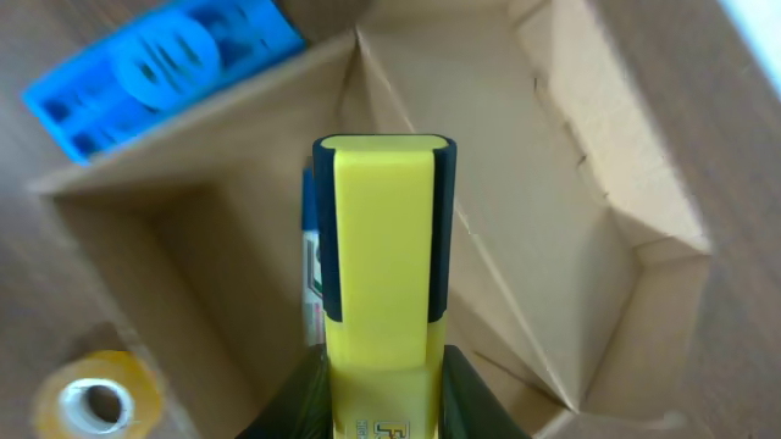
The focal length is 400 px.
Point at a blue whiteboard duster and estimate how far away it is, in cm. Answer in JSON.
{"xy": [201, 43], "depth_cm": 22.5}
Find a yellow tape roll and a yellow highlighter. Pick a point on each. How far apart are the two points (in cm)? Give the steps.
Yellow tape roll: pixel (99, 401), depth ~ 22.6 cm
Yellow highlighter: pixel (383, 174), depth ~ 6.7 cm
Gap across the image ~ 20.0 cm
Depth gap = 22.6 - 6.7 = 15.9 cm
Distance = sqrt(gap across the image**2 + depth gap**2) = sqrt(20.0**2 + 15.9**2) = 25.6 cm
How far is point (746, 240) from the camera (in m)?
0.333
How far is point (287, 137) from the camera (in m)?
0.233
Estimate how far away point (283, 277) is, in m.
0.252
